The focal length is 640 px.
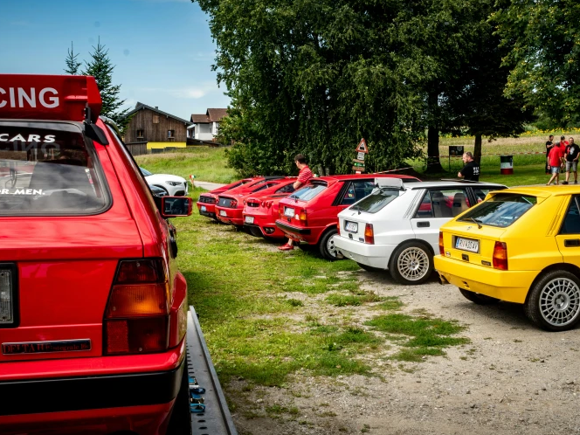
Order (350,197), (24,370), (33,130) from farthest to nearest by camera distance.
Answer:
(350,197) > (33,130) > (24,370)

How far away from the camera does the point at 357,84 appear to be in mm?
26315

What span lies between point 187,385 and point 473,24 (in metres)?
29.3

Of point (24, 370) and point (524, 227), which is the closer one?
point (24, 370)

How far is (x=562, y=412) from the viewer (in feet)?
15.5

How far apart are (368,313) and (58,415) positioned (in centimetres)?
600

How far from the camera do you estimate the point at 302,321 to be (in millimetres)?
7722

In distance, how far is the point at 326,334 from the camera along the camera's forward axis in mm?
7073

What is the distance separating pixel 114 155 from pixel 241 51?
27213mm

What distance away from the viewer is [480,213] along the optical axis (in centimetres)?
779

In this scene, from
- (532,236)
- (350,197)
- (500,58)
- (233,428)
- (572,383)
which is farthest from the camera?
(500,58)

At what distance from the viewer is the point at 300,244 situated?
13.5m

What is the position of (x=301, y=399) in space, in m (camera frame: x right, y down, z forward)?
(0.09, 1.44, 5.09)

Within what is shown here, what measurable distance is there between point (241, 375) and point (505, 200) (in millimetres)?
3906

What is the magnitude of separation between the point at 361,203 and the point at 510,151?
140 feet

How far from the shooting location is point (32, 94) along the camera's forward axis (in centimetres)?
298

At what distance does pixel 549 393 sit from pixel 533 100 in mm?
22227

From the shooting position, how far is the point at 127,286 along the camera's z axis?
2618 mm

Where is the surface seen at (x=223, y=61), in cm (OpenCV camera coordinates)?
(-319, -744, 3081)

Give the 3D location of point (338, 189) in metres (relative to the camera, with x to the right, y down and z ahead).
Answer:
(0.94, -0.55, 12.50)

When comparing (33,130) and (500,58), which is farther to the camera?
(500,58)

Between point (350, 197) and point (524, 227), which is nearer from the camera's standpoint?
point (524, 227)

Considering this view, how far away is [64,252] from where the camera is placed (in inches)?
99.6
